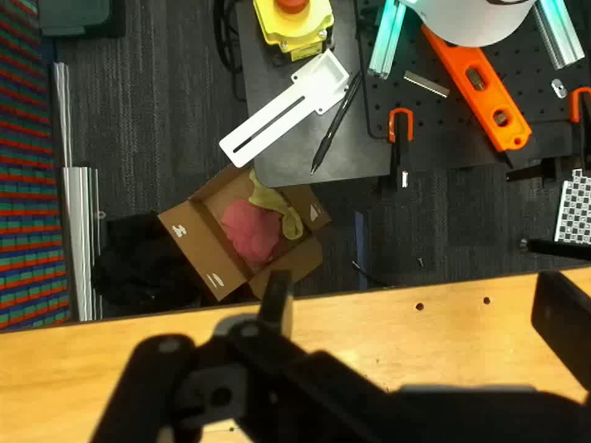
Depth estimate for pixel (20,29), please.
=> 130.3 centimetres from the camera.
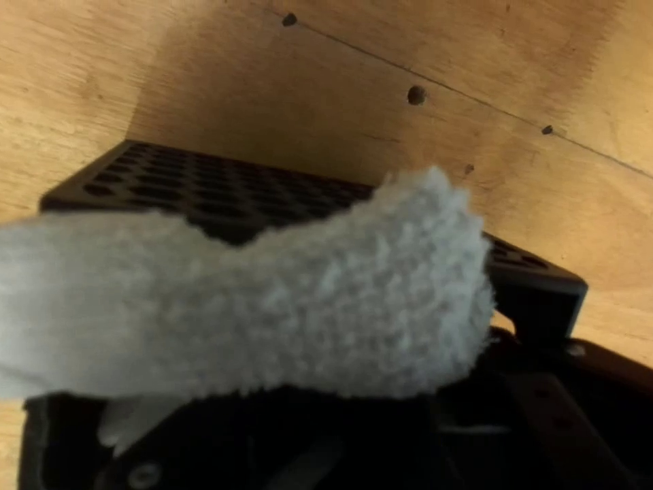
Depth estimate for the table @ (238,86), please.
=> 22.5 centimetres from the camera.
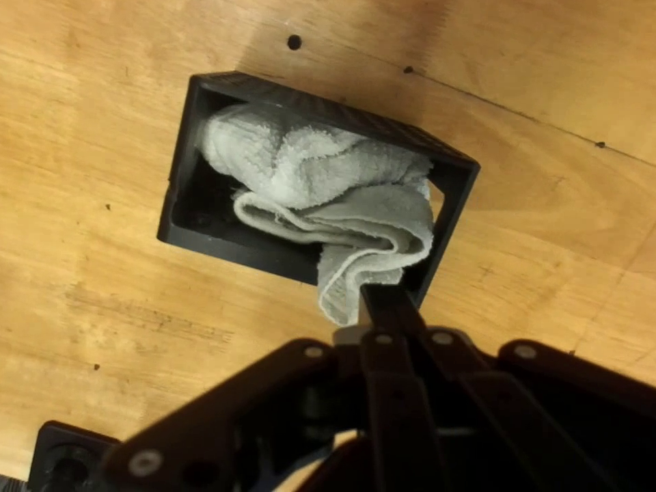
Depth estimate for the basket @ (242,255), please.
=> 24.1 centimetres from the camera.
